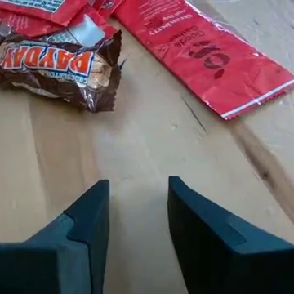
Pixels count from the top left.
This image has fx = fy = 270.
Q1. How far is the long red packet seen at (209,52) laterally from where the fingertips are?
[A] left 4 cm
[B] right 4 cm
A1. B

Q2. how much further does the gripper need to advance to be level with the long red packet seen at (209,52)
[A] 6 cm
[B] 3 cm
A2. A

